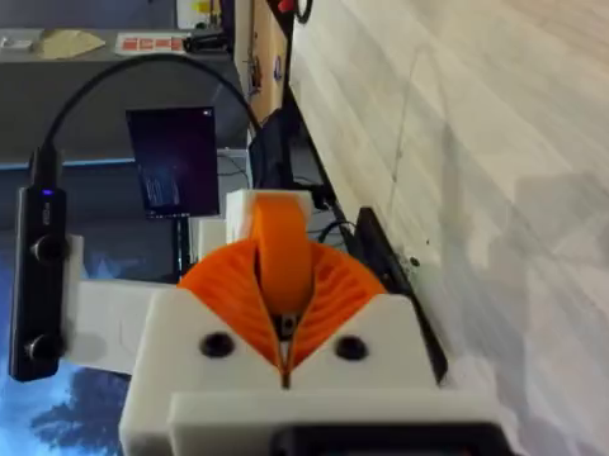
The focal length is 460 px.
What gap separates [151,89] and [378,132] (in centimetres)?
279.3

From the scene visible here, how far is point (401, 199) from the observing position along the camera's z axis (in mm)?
438

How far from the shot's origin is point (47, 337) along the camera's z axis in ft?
0.968

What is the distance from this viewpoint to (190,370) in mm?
131

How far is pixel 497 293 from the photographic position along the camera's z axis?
1.019ft

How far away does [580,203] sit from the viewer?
0.242 metres

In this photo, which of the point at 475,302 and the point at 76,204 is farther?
the point at 76,204

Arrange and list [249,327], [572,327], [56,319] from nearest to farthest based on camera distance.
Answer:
[249,327] → [572,327] → [56,319]

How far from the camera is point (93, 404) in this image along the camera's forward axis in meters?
2.110

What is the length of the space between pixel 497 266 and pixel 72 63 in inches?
121.30

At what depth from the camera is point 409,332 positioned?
0.146m

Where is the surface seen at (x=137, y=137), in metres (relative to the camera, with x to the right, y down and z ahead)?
(-0.689, -0.375, 1.868)

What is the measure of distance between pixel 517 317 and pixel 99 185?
3172mm

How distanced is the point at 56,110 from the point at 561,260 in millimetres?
3248

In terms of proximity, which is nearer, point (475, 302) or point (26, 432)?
point (475, 302)

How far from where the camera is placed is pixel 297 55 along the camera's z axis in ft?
2.563

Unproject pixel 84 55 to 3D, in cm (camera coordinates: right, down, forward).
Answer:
(-139.0, -109.6, 282.7)

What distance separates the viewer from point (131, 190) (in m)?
3.067

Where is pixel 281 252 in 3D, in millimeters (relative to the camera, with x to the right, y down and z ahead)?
(-9, 10, 180)

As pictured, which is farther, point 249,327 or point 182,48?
point 182,48

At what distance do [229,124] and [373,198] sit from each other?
2275 mm

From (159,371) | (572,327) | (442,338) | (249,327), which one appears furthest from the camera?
(442,338)

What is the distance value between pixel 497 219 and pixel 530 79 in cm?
8.7
